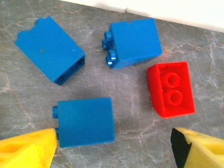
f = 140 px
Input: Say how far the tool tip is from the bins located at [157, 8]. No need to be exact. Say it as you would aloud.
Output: Eleven centimetres
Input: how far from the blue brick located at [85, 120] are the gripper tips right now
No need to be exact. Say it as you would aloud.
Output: Two centimetres
